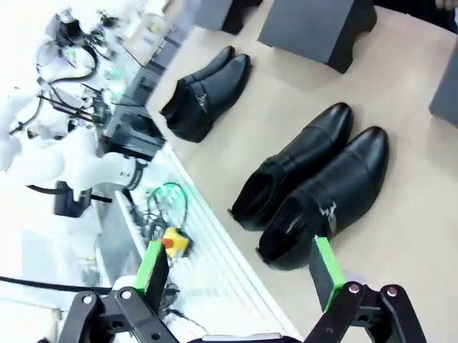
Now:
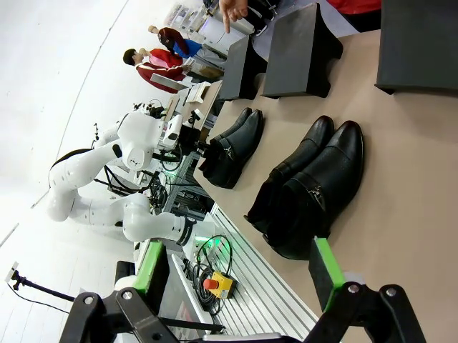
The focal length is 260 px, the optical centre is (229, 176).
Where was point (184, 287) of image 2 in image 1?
[131, 233]
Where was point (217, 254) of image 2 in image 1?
[170, 202]
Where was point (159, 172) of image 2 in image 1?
[104, 90]
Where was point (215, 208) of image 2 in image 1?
[169, 147]
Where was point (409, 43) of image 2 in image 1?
out of view
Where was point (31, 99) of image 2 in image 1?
out of view
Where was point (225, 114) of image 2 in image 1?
[195, 43]
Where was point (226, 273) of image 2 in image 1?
[180, 228]
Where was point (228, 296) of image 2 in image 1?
[182, 256]
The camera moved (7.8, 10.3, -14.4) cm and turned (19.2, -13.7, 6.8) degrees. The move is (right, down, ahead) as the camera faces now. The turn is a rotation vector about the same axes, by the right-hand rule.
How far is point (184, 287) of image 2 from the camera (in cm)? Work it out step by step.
In image 1: (131, 233)
Lens distortion: too large to triangulate
Depth: about 105.9 cm
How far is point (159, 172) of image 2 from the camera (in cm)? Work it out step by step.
In image 1: (104, 90)
Lens distortion: too large to triangulate
Depth: about 208.9 cm
